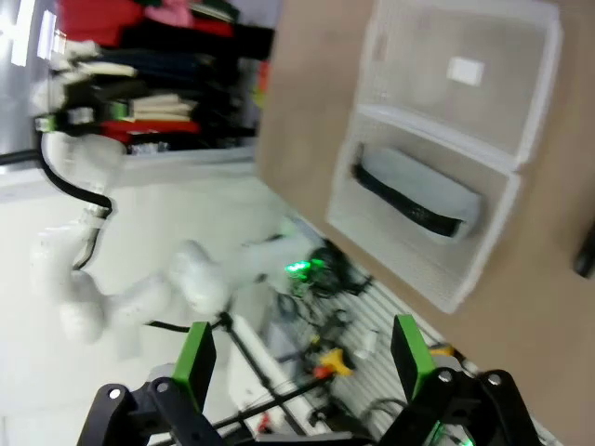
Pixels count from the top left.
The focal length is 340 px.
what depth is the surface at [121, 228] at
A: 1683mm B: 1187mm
A: 1683mm
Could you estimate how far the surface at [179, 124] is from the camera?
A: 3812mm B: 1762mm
B: 1762mm
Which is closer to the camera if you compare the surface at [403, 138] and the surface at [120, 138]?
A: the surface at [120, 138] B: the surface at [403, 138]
B: the surface at [403, 138]
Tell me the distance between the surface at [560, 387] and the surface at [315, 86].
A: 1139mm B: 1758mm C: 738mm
C: 738mm
